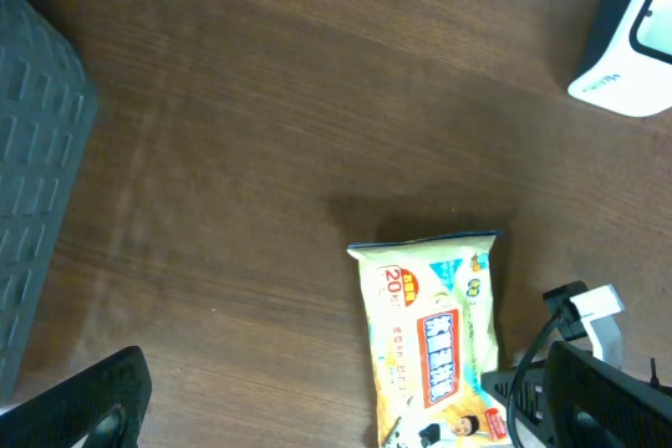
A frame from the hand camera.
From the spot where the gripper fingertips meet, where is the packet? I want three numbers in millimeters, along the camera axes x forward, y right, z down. (252, 66, 10)
